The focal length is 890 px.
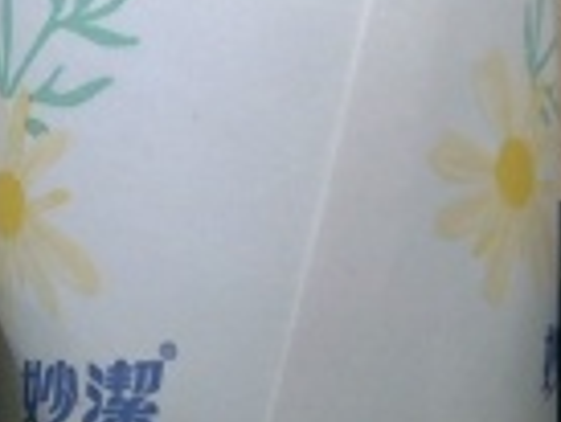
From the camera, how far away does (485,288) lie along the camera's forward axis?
0.071 metres

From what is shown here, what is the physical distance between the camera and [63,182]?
6.7 cm

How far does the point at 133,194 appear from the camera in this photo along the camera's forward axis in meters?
0.065

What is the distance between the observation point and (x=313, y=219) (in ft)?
0.213

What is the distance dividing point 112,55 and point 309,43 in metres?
0.014

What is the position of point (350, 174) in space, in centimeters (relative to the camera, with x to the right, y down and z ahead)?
(0.5, -0.3, 6.5)

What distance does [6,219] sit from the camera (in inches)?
2.79

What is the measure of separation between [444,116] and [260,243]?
0.016 meters

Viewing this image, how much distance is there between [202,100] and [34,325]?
0.078ft

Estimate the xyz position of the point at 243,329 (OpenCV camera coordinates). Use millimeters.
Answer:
(-3, 9, 66)

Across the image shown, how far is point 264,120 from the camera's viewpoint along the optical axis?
0.208 feet

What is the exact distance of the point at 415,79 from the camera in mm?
65

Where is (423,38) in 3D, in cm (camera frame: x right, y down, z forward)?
(1.0, -1.2, 6.5)

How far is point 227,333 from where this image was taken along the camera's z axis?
2.60 inches

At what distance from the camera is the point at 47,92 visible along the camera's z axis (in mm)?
65

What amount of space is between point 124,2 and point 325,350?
1.15 inches
